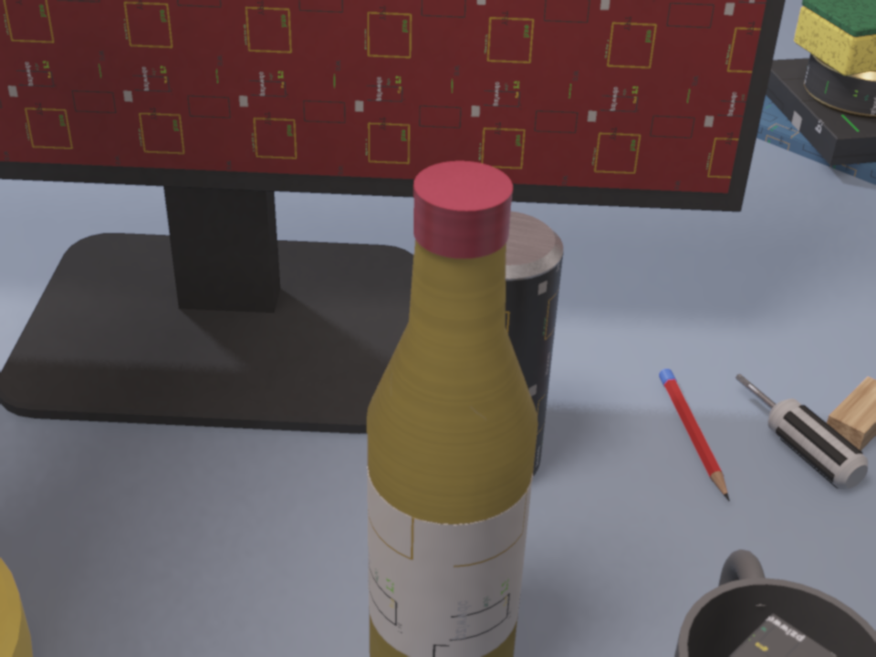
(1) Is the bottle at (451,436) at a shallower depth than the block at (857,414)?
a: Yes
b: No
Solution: a: Yes
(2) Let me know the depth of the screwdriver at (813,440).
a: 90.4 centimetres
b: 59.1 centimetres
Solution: b: 59.1 centimetres
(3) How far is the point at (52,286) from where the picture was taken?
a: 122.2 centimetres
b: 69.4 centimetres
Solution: b: 69.4 centimetres
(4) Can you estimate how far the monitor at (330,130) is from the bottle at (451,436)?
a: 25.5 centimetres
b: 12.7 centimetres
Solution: a: 25.5 centimetres
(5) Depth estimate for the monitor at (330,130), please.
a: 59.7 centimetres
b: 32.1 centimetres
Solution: a: 59.7 centimetres
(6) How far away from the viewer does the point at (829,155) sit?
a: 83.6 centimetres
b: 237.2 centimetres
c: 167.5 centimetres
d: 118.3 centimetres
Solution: a: 83.6 centimetres
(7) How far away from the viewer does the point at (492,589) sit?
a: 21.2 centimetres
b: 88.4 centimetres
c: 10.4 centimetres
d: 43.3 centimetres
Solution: d: 43.3 centimetres
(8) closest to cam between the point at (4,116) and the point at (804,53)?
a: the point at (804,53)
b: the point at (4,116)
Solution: b: the point at (4,116)
